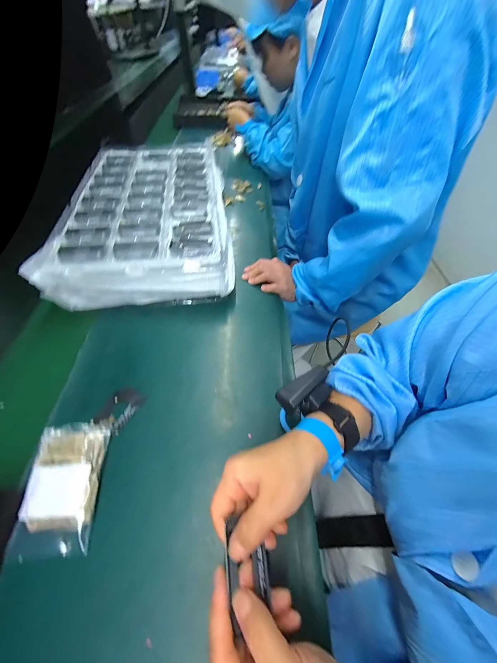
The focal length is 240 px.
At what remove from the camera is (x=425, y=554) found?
0.644ft

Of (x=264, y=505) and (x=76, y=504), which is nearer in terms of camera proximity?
(x=264, y=505)

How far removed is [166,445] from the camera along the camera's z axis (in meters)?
0.339

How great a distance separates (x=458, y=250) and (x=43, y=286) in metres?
2.117

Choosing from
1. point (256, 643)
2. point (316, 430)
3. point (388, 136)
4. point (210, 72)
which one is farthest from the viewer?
point (210, 72)

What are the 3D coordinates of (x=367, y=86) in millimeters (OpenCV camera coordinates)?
(142, -293, 285)

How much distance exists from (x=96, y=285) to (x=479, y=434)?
510mm

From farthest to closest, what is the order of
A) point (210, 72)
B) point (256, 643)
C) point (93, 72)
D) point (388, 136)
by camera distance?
point (93, 72), point (210, 72), point (388, 136), point (256, 643)

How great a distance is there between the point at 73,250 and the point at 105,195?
192mm

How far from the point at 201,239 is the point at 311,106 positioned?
0.287 meters

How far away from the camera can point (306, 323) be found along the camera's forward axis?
2.263 ft

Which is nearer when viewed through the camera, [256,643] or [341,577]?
[256,643]

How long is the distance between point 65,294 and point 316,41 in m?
0.573

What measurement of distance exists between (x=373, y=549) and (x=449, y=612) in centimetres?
12.8

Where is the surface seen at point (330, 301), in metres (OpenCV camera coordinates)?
(0.164, -0.059, 0.476)

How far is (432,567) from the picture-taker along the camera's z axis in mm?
189

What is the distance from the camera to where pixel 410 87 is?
272mm

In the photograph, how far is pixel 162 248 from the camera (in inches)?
16.67

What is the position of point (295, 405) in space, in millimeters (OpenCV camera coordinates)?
(54, 86, 275)

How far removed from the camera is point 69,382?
341 mm

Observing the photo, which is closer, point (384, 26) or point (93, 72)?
point (384, 26)

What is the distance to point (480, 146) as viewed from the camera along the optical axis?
115.6 cm

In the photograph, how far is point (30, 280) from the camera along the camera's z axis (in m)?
0.374
